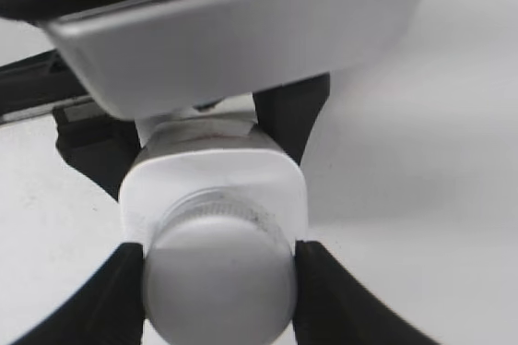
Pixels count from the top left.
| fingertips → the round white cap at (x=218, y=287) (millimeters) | 15 |
